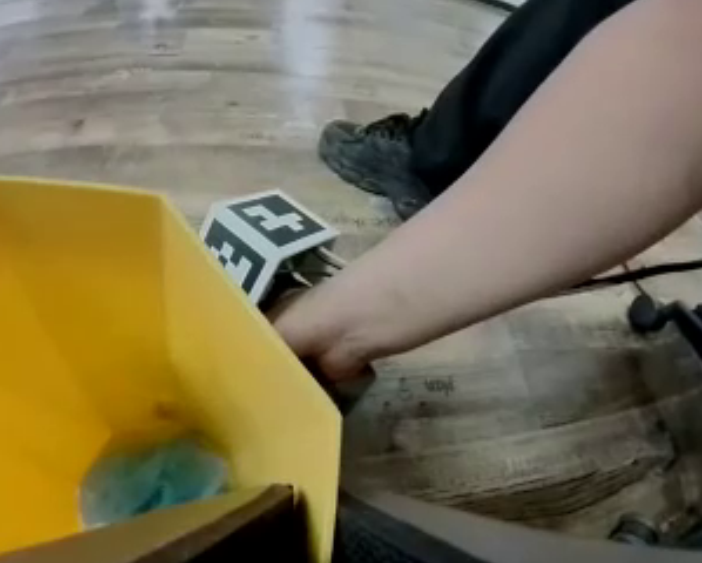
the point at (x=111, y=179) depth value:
47.6 cm.
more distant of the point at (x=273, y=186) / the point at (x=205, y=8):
The point at (x=205, y=8).
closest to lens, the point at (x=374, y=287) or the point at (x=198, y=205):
The point at (x=374, y=287).
